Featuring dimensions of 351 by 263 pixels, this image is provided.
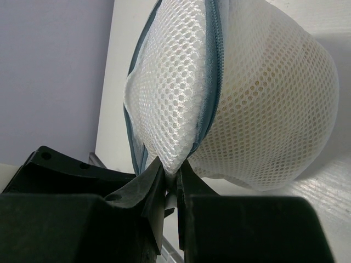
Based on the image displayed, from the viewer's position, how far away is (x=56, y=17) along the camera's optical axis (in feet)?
1.975

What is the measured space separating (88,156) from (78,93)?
0.222 metres

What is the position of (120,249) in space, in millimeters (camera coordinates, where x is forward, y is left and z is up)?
(43, 12, -24)

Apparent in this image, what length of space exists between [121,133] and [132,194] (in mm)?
500

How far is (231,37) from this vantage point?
4.16 inches

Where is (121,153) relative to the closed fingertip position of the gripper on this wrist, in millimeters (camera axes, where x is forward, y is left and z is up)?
(406, 144, -40)

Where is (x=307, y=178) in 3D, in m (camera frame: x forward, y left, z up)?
(0.208, -0.124, -0.047)

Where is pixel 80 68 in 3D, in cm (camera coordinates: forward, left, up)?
(67.1, 31.2, 19.3)

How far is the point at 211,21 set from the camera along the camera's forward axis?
0.093m

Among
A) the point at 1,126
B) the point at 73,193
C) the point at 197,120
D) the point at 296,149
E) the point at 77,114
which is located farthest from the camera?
the point at 77,114

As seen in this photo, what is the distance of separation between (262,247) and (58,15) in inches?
29.80

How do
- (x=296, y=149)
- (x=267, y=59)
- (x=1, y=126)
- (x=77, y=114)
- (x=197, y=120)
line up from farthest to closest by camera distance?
1. (x=77, y=114)
2. (x=1, y=126)
3. (x=296, y=149)
4. (x=267, y=59)
5. (x=197, y=120)

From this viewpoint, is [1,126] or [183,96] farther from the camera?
[1,126]

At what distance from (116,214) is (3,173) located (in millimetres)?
186

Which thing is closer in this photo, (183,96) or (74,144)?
(183,96)

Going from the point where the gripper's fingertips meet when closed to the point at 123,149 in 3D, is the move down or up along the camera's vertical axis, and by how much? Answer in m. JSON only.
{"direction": "down", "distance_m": 0.031}

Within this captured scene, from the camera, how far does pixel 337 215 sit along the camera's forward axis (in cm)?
18.8

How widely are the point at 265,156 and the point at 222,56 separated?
0.269ft

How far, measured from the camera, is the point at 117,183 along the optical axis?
19.0cm

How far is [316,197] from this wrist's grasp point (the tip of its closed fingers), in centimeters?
15.1

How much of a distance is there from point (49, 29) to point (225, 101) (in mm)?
677

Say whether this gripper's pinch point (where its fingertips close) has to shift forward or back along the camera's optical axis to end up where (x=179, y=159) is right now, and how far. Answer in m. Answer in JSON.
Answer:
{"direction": "back", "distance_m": 0.043}

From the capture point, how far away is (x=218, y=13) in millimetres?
93

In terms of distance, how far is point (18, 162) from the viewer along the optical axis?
637 mm

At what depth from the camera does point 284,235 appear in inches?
1.19

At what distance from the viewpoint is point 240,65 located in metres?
0.112

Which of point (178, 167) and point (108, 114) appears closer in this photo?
point (178, 167)
